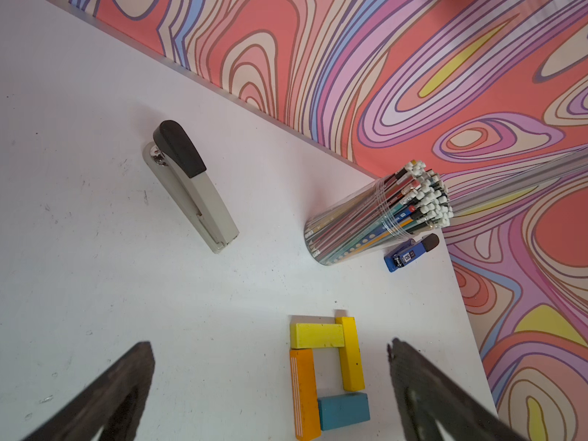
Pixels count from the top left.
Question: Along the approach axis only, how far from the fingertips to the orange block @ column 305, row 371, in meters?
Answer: 0.130 m.

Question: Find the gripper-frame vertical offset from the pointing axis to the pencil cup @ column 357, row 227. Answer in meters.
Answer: 0.072 m down.

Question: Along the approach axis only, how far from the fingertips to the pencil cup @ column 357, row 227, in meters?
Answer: 0.225 m.

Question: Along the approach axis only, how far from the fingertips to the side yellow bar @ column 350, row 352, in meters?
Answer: 0.171 m.

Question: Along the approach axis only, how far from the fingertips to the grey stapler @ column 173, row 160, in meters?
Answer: 0.203 m.

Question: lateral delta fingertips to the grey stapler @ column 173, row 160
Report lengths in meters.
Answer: 0.104 m to the left.

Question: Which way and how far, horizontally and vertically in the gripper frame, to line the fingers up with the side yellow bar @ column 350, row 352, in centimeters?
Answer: 11.5 cm to the right, 23.5 cm down.

